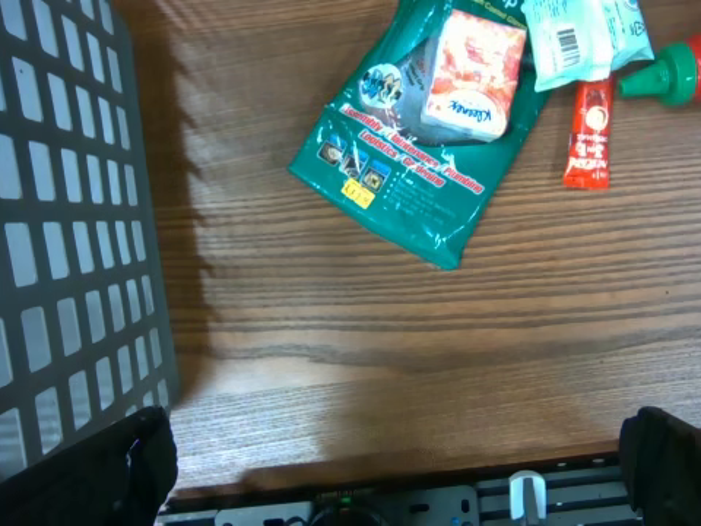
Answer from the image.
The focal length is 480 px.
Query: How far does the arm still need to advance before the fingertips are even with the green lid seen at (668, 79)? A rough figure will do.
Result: Close to 27 cm.
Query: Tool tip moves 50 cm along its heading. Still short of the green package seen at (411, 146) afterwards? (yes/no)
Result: no
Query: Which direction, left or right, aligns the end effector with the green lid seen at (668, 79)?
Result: For the green lid seen at (668, 79), it's right.
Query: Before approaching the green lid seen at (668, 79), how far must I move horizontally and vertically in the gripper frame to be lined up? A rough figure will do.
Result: It's 18 cm right and 4 cm up.
